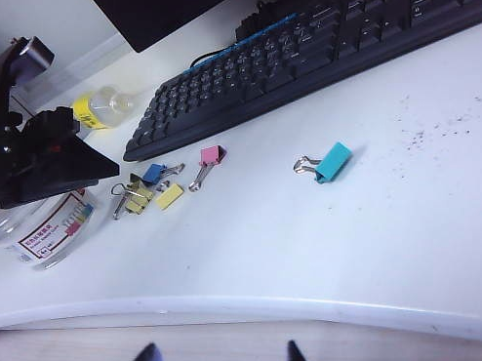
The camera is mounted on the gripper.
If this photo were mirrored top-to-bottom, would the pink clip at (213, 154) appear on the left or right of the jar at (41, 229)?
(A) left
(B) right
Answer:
B
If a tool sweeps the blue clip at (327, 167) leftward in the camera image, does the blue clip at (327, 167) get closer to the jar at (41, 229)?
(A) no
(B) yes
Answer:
B
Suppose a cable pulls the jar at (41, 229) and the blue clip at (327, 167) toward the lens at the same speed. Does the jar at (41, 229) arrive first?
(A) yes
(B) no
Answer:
B
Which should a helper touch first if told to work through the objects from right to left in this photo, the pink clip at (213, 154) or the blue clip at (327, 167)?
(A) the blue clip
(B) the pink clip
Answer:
A
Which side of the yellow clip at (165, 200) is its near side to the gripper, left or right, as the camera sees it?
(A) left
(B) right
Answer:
B
